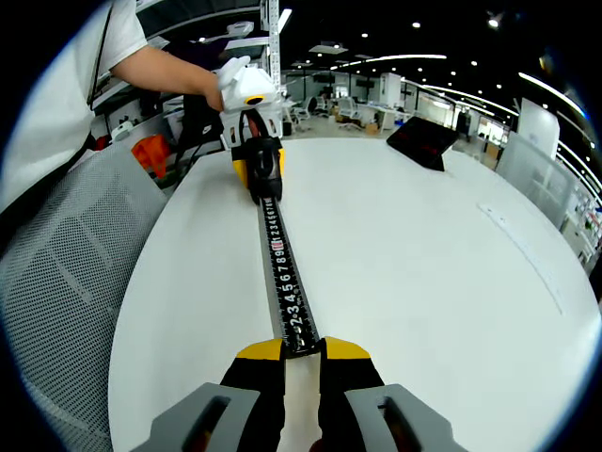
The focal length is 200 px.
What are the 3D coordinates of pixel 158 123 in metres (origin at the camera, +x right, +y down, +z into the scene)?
(-0.928, -0.731, 0.854)

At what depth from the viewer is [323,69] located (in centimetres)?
396.4

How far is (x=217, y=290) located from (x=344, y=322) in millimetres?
114

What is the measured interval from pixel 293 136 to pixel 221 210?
362.0 centimetres

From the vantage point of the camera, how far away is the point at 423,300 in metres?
0.152

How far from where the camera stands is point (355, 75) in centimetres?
403.2

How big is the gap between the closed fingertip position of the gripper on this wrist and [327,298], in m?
0.040

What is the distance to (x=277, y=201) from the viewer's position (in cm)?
26.4

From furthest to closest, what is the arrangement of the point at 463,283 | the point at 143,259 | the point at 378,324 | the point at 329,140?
the point at 329,140 > the point at 143,259 > the point at 463,283 > the point at 378,324

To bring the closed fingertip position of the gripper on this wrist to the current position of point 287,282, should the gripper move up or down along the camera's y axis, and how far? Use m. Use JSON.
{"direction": "up", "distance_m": 0.026}

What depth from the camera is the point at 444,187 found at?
1.080 ft

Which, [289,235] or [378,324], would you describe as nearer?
[378,324]

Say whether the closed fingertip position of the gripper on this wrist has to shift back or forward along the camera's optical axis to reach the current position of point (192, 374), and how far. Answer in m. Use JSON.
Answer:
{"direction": "back", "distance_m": 0.021}

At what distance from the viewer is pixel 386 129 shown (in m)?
3.792

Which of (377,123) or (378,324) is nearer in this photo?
(378,324)

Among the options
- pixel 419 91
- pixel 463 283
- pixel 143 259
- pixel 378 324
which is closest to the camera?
pixel 378 324

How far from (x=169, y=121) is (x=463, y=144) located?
18.316 ft

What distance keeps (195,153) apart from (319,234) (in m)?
0.988

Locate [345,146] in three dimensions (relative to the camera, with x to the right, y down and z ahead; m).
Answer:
(0.114, -0.252, 0.495)

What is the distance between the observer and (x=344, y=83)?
13.804 feet

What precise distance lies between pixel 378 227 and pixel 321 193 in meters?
0.105

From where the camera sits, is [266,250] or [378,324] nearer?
[378,324]

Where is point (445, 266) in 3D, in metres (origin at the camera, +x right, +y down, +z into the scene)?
(0.158, 0.031, 0.180)

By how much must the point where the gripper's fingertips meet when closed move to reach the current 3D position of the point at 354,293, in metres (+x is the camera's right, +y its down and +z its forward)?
(0.039, -0.015, 0.038)

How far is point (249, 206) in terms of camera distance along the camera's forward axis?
26.8cm

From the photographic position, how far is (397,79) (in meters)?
3.654

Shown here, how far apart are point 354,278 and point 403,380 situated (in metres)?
0.102
